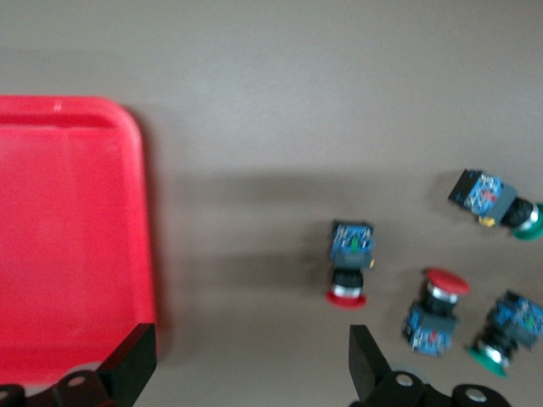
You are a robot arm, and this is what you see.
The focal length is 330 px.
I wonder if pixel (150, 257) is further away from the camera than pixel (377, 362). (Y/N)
Y
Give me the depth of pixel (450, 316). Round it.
about 32cm
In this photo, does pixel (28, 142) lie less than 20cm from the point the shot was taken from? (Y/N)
N
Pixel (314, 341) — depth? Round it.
about 34cm
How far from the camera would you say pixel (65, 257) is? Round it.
about 31cm
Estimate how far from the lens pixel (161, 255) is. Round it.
about 32cm
